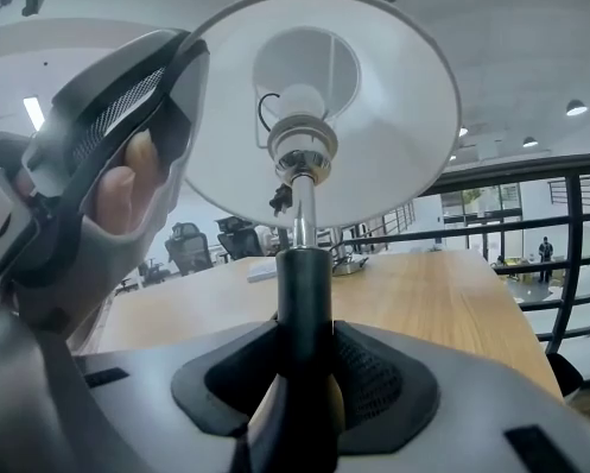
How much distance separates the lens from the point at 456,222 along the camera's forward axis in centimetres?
552.2

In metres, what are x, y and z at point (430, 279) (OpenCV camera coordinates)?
(0.305, 0.099, 0.339)

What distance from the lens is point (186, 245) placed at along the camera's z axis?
174.4 centimetres

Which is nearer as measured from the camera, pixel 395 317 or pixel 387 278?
pixel 395 317

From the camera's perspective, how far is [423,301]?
0.896 ft

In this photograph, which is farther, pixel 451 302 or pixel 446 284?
pixel 446 284

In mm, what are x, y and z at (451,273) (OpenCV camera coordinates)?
(365, 89, 331)

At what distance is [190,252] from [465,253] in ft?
6.985

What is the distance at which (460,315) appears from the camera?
201 mm

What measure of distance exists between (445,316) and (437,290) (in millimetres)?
94

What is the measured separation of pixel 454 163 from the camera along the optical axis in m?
4.979

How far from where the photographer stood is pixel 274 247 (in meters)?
2.163

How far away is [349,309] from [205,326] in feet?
1.063

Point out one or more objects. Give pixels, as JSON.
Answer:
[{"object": "black stem", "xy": [305, 287]}]

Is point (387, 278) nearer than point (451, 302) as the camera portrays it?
No

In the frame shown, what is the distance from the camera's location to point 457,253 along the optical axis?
432 millimetres

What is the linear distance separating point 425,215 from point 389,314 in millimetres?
7789

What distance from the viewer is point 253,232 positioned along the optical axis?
1.836 m
